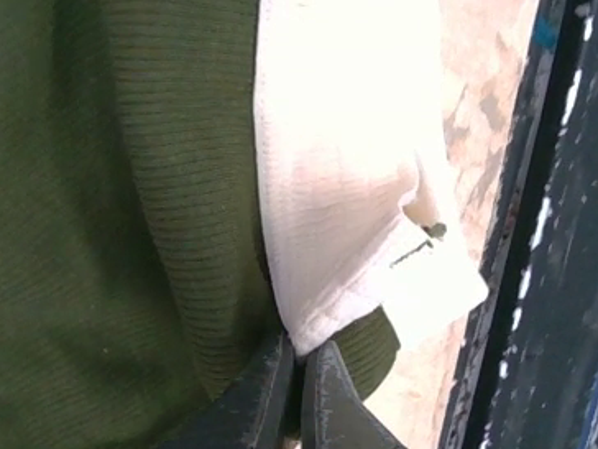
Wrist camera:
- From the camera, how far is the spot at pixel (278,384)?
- Approximately 113 mm.
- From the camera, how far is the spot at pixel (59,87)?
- Approximately 155 mm.
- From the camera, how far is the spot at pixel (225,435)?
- Approximately 92 mm.
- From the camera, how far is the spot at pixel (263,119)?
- Approximately 146 mm.
